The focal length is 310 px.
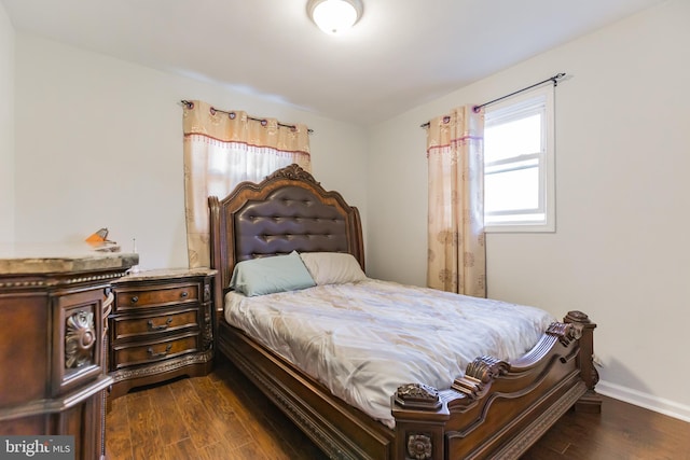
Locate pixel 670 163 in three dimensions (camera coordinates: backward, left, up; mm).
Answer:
(-1868, -1988, 409)

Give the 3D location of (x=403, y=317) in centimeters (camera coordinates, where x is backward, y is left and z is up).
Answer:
(-178, -34, -51)

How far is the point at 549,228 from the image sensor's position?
2.37m

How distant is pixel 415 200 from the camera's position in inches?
134

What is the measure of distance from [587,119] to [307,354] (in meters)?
2.47

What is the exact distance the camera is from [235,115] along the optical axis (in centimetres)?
295

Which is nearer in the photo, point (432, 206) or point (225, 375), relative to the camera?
point (225, 375)

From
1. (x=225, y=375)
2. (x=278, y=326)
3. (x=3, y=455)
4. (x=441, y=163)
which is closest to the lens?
(x=3, y=455)

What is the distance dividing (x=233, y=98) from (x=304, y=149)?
851 mm

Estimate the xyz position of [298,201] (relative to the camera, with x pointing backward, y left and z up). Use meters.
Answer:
(-3.20, 0.49, 0.29)

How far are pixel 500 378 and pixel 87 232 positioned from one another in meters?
2.85

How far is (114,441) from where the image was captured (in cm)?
161

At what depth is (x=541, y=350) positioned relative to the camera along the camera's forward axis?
1548 millimetres

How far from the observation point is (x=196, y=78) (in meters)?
2.75

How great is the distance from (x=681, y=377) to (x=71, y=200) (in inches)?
166

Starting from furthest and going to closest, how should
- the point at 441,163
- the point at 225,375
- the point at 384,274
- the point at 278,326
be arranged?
the point at 384,274 → the point at 441,163 → the point at 225,375 → the point at 278,326

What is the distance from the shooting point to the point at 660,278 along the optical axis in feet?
6.23

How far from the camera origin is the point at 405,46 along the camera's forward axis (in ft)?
7.48

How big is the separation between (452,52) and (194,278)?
8.69ft

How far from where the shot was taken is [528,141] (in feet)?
8.38

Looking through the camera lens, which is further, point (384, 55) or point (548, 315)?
point (384, 55)

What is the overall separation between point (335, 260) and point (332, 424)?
6.08 ft

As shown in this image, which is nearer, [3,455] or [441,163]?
[3,455]
